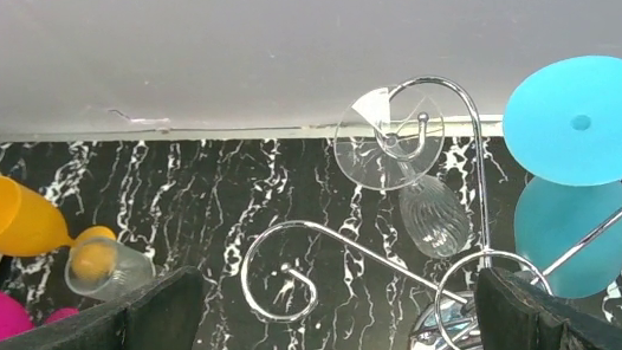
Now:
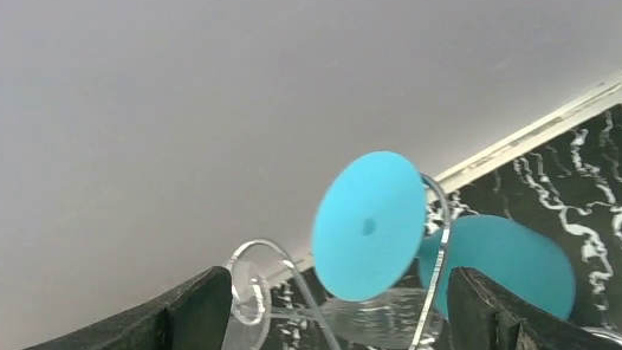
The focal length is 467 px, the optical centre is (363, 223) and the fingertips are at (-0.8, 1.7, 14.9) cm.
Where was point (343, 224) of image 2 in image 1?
[548, 109]
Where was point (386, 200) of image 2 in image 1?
[615, 107]
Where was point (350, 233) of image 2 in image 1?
[555, 121]
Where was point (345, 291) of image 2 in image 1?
[541, 170]
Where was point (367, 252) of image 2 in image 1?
[573, 144]
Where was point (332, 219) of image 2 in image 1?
[537, 98]
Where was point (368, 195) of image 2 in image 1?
[592, 94]
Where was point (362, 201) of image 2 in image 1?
[581, 96]
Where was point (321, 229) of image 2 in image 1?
[518, 102]
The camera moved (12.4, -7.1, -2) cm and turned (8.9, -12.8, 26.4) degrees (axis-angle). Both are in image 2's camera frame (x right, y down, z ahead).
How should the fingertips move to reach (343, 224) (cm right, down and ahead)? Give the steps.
Match in image 1: (548, 109)
Lens distortion: small
Corrected for the turn = (548, 109) rotated by (-8.9, 12.8, -26.4) degrees = (606, 75)
Parallax in x = 606 - 343 = 263 px
Pixels from centre = 606 - 363 = 243 px
Depth = (focal length · move right - pixels from centre · move ahead) / parallax = (467 · 12.4 - 243 · (-2)) / 263 = (5790.8 - (-486)) / 263 = 6276.8 / 263 = 23.9 cm
Right of the camera = (x - centre x) · depth / focal length = (343 - 363) · 23.9 / 467 = -1.0 cm
Down from the camera = (y - centre y) · depth / focal length = (224 - 223) · 23.9 / 467 = 0.1 cm
Offset = (right, down, depth) - fingertips = (-1.0, 0.1, 23.9) - (-0.8, 1.7, 14.9) = (-0.2, -1.6, 9.0) cm
Would closing now pinch that exact spot? no
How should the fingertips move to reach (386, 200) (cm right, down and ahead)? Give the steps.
Match in image 1: (615, 107)
Lens distortion: small
Corrected for the turn = (615, 107) rotated by (-8.9, 12.8, -26.4) degrees = (675, 36)
Parallax in x = 675 - 386 = 289 px
Pixels from centre = 675 - 363 = 312 px
Depth = (focal length · move right - pixels from centre · move ahead) / parallax = (467 · 12.4 - 312 · (-2)) / 289 = (5790.8 - (-624)) / 289 = 6414.8 / 289 = 22.2 cm
Right of the camera = (x - centre x) · depth / focal length = (386 - 363) · 22.2 / 467 = 1.1 cm
Down from the camera = (y - centre y) · depth / focal length = (200 - 223) · 22.2 / 467 = -1.1 cm
Offset = (right, down, depth) - fingertips = (1.1, -1.1, 22.2) - (-0.8, 1.7, 14.9) = (1.9, -2.8, 7.3) cm
Would closing now pinch that exact spot? no
